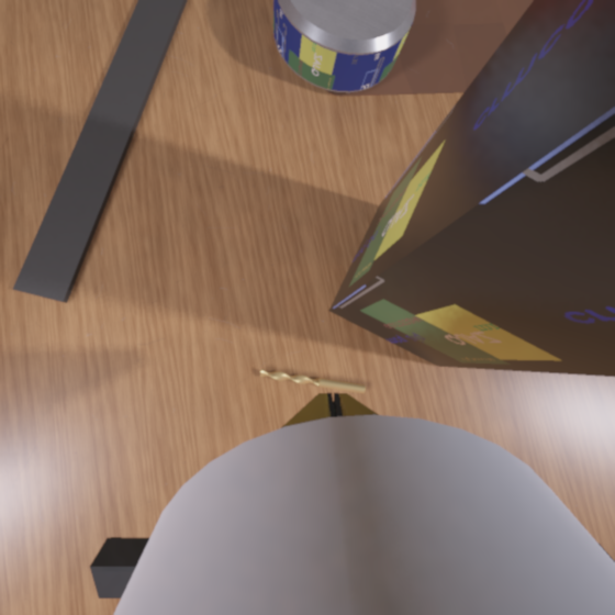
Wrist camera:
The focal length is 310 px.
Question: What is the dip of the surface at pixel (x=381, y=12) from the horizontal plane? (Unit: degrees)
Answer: 0

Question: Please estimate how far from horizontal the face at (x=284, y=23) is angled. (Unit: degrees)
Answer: 89

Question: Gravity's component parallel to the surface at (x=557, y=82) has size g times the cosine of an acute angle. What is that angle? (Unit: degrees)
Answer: 0

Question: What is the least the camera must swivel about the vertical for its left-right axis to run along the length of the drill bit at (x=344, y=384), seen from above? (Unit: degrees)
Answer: 9

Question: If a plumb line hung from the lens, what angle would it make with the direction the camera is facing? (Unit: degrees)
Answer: 12

